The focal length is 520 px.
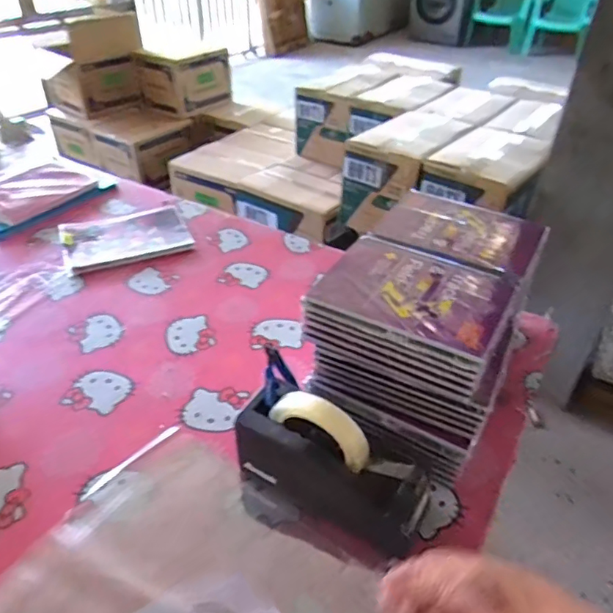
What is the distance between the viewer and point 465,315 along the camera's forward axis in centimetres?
54.1

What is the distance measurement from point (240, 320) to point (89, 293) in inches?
10.09

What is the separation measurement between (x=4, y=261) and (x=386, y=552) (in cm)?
80.4

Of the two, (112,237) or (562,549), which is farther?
(562,549)

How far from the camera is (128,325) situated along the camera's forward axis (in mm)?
788

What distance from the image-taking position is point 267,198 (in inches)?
79.01

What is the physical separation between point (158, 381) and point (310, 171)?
1634 mm

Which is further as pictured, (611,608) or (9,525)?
(611,608)

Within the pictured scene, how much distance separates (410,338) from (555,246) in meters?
1.310

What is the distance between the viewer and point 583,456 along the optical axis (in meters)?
1.576

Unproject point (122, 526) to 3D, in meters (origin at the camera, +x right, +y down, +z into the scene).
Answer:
(-0.191, 0.227, 0.539)

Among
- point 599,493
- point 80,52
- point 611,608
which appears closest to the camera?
point 611,608

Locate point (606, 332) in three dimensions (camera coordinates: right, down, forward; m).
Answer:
(1.035, 0.090, 1.795)

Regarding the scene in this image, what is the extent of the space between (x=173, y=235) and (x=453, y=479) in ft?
2.147

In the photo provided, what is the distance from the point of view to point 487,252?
63.7 centimetres

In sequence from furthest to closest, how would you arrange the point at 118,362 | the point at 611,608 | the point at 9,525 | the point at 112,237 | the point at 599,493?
1. the point at 599,493
2. the point at 611,608
3. the point at 112,237
4. the point at 118,362
5. the point at 9,525

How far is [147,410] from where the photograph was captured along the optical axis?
2.163ft

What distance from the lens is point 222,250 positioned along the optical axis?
0.963m

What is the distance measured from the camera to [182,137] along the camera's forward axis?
262.4cm

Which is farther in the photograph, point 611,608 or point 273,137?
point 273,137

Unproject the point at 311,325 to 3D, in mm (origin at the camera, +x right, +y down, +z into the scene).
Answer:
(6, 22, 584)

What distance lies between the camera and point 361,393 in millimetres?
593

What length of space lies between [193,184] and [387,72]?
961 millimetres
